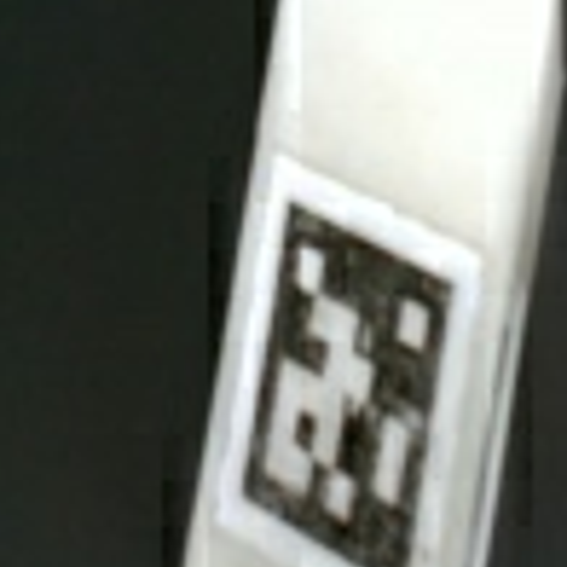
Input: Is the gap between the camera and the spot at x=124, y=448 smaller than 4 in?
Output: nope
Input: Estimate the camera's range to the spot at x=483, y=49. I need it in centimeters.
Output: 9.8 cm, roughly.
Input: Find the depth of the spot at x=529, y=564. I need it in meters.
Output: It's about 0.123 m away.
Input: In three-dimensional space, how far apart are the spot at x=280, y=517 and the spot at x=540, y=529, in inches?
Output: Around 1.6 in.
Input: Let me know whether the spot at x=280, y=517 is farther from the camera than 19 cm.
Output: nope
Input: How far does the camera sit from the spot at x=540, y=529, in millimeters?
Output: 123 mm, roughly.
